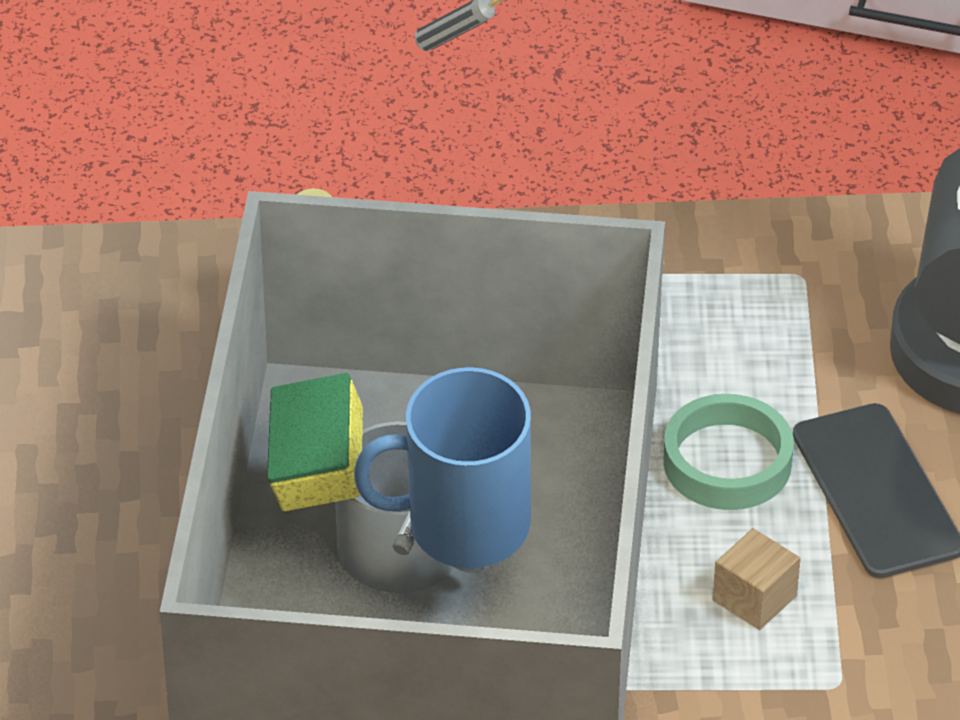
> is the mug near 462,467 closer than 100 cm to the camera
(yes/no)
No.
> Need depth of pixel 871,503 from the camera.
Roughly 284 cm.
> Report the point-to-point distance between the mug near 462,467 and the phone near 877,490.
Roughly 39 cm.
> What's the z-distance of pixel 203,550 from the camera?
Roughly 267 cm.
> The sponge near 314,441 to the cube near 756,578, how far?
Roughly 32 cm.
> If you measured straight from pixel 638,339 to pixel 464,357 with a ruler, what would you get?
Roughly 13 cm.
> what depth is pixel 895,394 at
Roughly 293 cm.
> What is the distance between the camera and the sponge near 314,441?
Roughly 273 cm.
